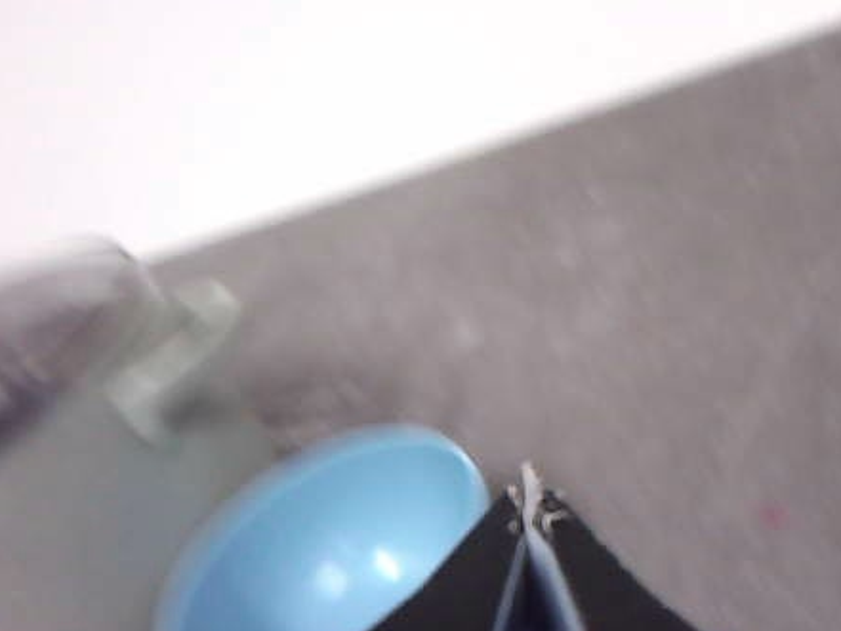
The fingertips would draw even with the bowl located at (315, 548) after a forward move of 17.6 cm.
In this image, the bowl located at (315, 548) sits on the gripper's left.
